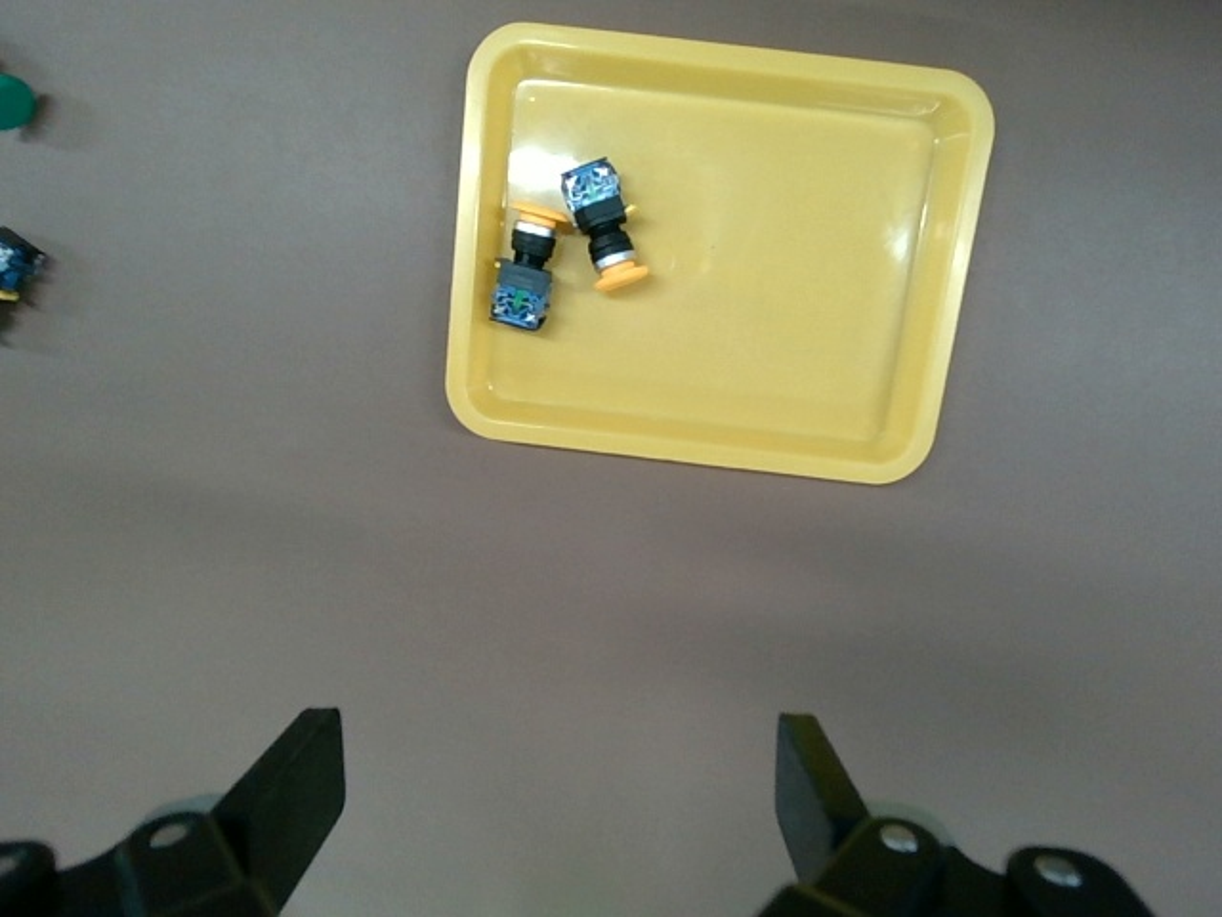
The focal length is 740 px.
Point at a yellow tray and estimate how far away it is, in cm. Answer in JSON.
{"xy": [804, 186], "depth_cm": 49.7}
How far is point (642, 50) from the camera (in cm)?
46.5
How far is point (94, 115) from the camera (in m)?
0.50
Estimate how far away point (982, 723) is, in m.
0.56
